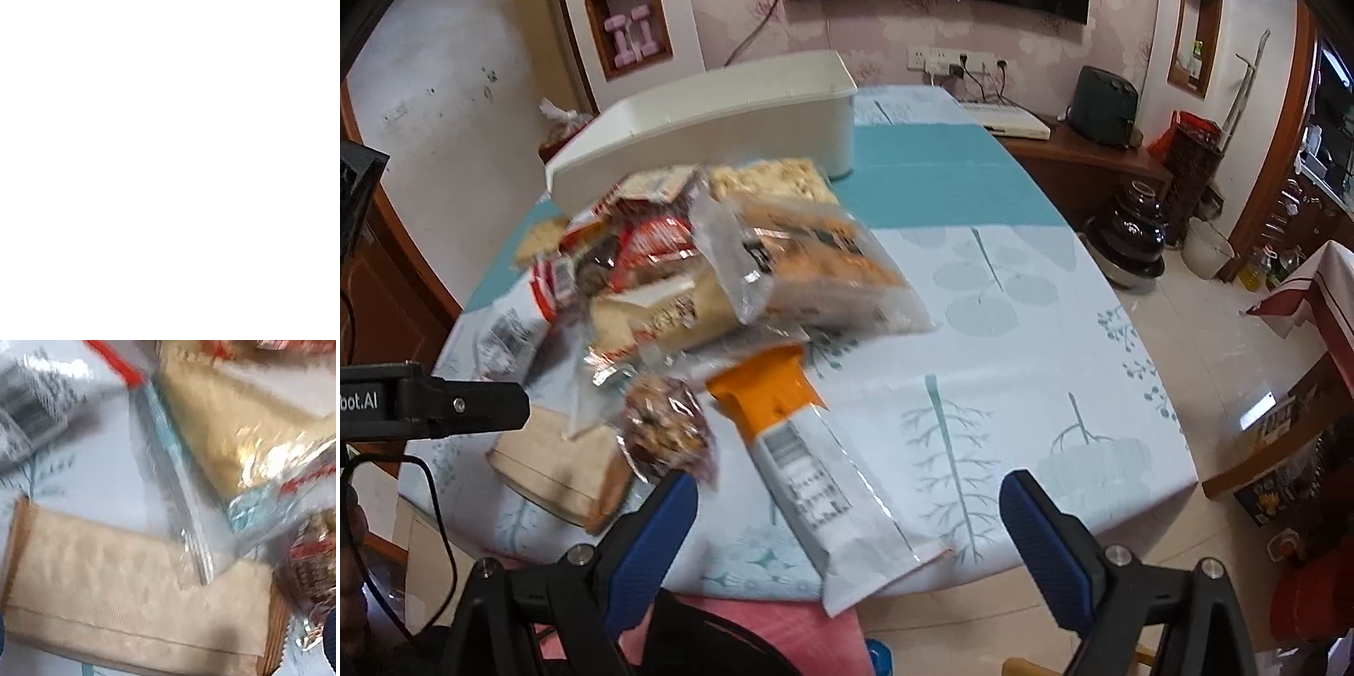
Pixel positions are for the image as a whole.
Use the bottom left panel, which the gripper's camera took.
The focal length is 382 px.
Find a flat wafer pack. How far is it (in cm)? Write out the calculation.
Location: (137, 607)
Edge pixels: (125, 671), (160, 537)
Span in the image = sqrt((160 - 125)^2 + (671 - 537)^2) = 138 px
Physical span: about 5.8 cm
Distance = focal length * physical span / span in the image = 382 * 5.8 / 138 = 16.1 cm
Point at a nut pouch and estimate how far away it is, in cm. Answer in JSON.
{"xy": [332, 570], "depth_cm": 15.4}
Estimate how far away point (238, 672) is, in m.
0.149
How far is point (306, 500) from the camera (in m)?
0.158
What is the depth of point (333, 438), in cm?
16.1
